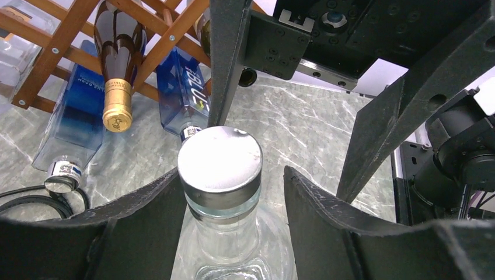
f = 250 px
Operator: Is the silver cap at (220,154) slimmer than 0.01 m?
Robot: nope
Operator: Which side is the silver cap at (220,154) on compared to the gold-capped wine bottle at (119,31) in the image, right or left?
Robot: right
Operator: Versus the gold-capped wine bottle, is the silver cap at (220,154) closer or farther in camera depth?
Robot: closer
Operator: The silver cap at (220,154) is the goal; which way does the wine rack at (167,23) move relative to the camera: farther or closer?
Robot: closer
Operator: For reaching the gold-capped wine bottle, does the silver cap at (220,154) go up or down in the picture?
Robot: up
